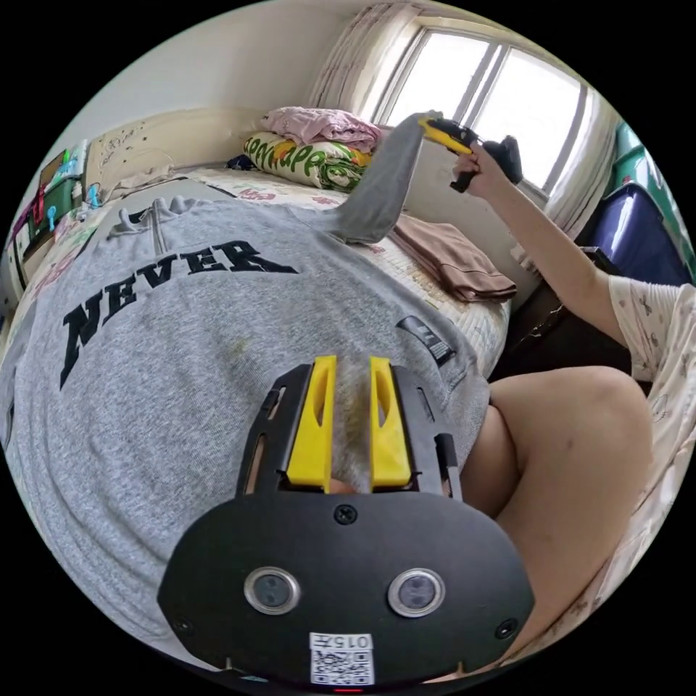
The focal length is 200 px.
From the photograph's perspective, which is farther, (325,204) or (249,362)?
(325,204)

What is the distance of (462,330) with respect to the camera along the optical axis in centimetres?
41.4

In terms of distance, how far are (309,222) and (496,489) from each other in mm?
694

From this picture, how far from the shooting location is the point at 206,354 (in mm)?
180

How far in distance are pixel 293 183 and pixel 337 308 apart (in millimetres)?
1482

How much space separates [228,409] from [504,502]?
1.110ft

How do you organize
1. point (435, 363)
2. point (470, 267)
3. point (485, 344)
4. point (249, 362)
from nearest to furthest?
point (249, 362) → point (435, 363) → point (485, 344) → point (470, 267)

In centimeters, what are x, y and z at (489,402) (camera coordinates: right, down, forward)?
(23.0, 7.7, 29.3)

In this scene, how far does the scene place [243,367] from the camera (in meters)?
0.185

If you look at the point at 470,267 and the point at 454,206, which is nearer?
the point at 470,267

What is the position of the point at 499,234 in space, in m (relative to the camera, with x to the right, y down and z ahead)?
(1.018, -0.845, 1.042)

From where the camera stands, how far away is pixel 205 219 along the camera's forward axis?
1.169 feet

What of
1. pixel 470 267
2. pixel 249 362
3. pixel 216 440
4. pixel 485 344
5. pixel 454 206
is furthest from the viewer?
pixel 454 206

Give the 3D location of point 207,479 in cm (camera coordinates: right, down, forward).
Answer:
(-11.4, 9.6, 11.8)

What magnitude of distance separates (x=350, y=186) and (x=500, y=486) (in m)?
1.865

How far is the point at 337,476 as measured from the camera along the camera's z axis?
154 mm

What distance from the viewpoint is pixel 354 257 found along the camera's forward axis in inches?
16.02

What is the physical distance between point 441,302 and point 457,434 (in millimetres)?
338

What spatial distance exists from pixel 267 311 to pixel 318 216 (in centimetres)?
51.8

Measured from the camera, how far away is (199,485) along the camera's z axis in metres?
0.112

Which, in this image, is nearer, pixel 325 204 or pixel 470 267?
pixel 470 267

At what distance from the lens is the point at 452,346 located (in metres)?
0.305

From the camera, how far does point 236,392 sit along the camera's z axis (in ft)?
0.557
